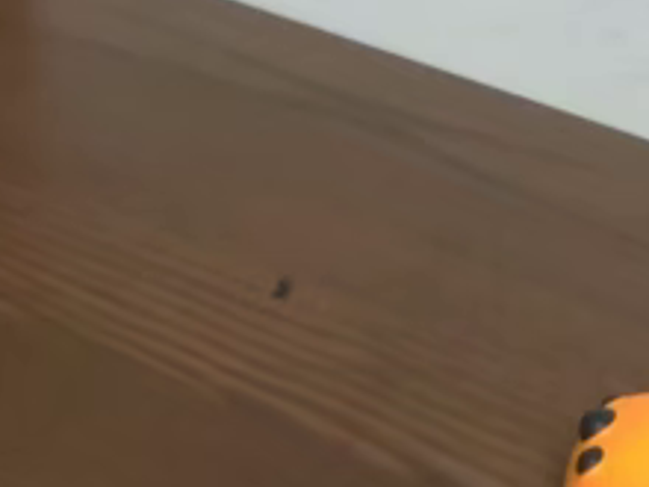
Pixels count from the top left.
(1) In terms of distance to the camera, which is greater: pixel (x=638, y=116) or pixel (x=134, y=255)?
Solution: pixel (x=638, y=116)
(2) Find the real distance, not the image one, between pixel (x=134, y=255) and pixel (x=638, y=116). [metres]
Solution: approximately 0.331 m
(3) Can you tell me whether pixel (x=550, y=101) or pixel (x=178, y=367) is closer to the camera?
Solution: pixel (x=178, y=367)
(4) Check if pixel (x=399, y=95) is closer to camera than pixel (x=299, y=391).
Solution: nope
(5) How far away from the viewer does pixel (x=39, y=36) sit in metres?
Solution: approximately 0.610 m
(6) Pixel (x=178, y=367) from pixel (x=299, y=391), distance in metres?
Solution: approximately 0.046 m
